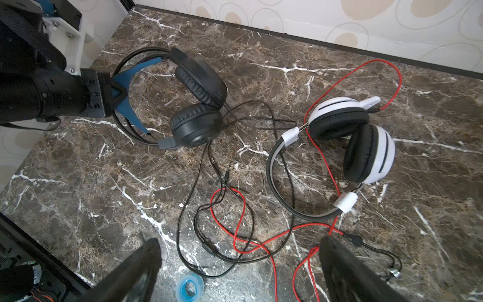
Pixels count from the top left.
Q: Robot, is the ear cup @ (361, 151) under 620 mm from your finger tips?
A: yes
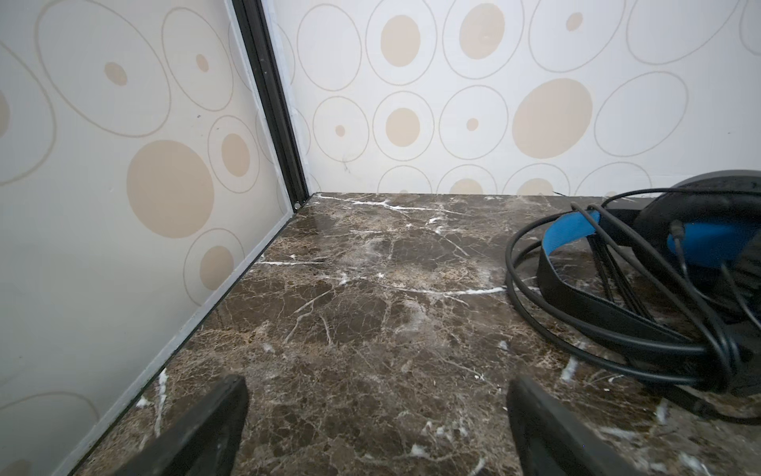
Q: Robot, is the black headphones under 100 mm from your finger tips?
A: no
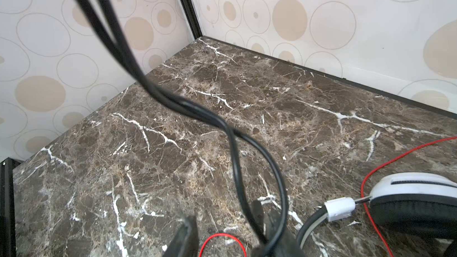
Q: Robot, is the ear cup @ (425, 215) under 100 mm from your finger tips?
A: no
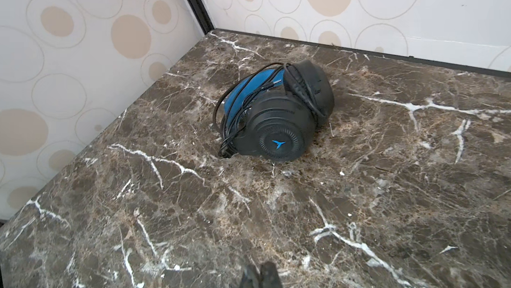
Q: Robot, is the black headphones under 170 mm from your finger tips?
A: no
